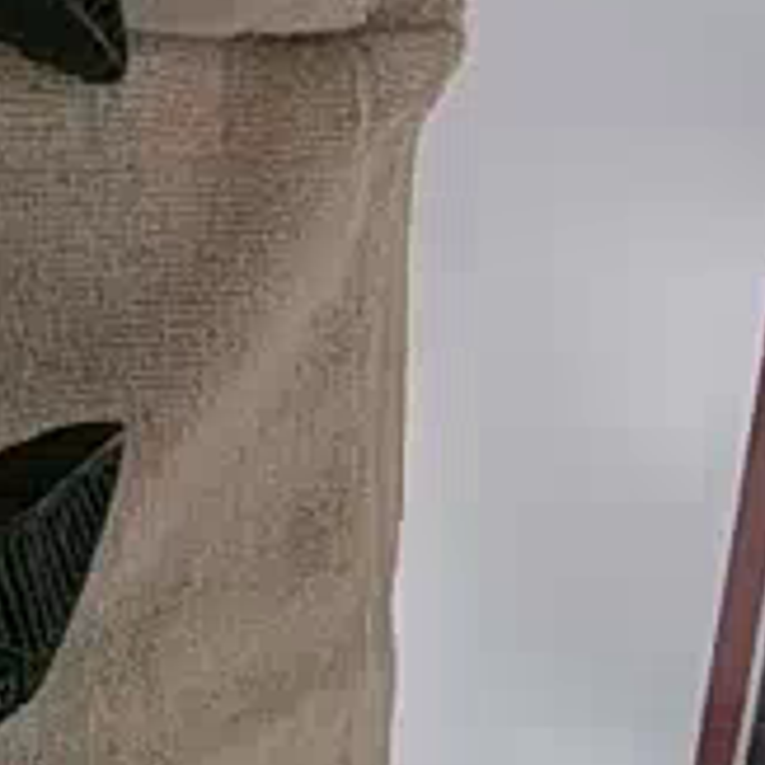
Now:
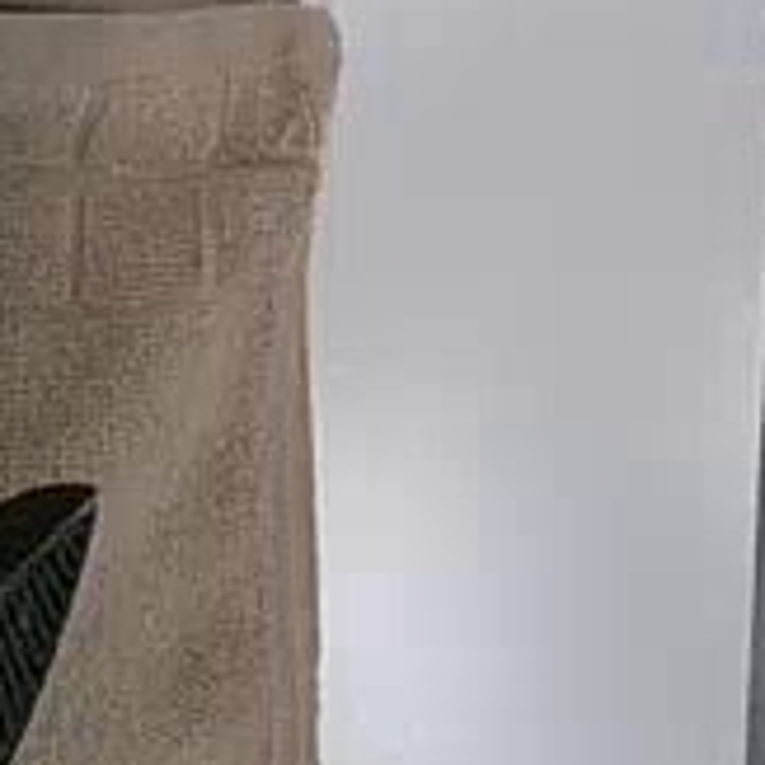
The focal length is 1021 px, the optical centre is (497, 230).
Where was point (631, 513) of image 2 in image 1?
[664, 405]
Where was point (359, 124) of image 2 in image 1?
[501, 3]
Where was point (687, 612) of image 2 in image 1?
[693, 500]
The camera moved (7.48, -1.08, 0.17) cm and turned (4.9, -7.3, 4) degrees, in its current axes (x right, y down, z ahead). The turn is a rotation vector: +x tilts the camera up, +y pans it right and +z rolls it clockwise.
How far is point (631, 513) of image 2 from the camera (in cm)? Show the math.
In image 1: (664, 405)
Lens distortion: small
Without the rotation = (664, 405) rotated by (-4.9, 7.3, -4) degrees = (821, 486)
Disparity in x = 821 − 631 = 190 px
Pixels from centre = 821 − 497 = 324 px
Depth = (focal length × move right − pixels from centre × move ahead) / disparity = (1021 × 7.48 − 324 × 0.17) / 190 = (7637.08 − 55.08) / 190 = 7582 / 190 = 39.9 cm
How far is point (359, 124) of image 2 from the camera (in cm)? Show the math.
In image 1: (501, 3)
Lens distortion: small
Without the rotation = (501, 3) rotated by (-4.9, 7.3, -4) degrees = (618, 88)
Disparity in x = 618 − 359 = 259 px
Pixels from centre = 618 − 497 = 121 px
Depth = (focal length × move right − pixels from centre × move ahead) / disparity = (1021 × 7.48 − 121 × 0.17) / 259 = (7637.08 − 20.57) / 259 = 7616.51 / 259 = 29.4 cm
